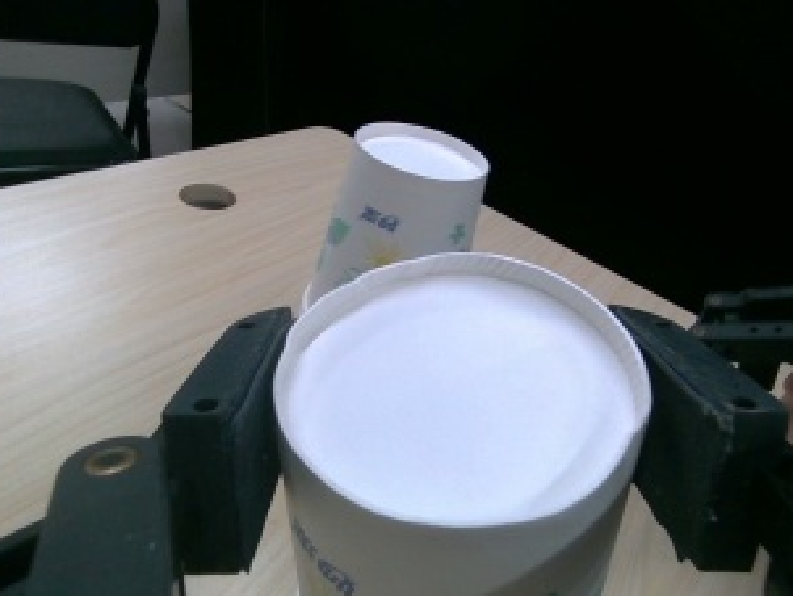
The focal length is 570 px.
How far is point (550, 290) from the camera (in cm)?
9.6
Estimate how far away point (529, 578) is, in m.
0.07
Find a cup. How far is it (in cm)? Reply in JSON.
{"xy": [460, 431], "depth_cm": 8.0}
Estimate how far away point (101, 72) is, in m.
1.61
